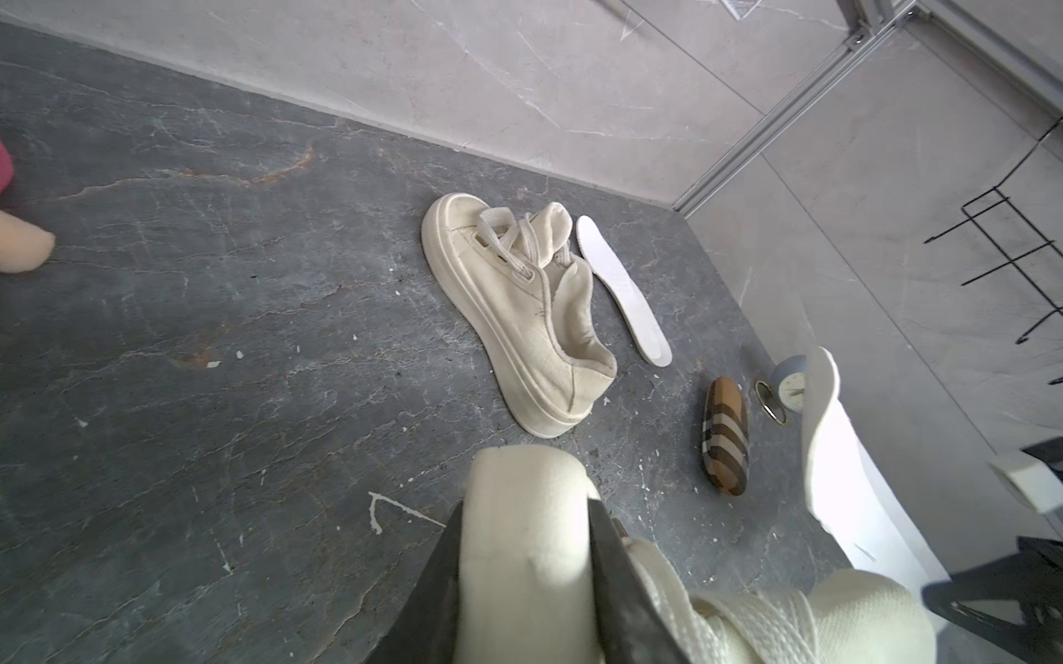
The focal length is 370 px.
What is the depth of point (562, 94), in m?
0.534
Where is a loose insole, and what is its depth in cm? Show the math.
Location: (624, 288)
Endpoints: (578, 218), (667, 366)
Size in pixels = sqrt((667 - 578)^2 + (366 - 218)^2) = 173 px
True size ≈ 23.4 cm
Depth = focal length * true size / size in pixels = 370 * 23.4 / 173 = 50.0 cm
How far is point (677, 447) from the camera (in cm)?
44.2
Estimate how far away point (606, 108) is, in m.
0.584
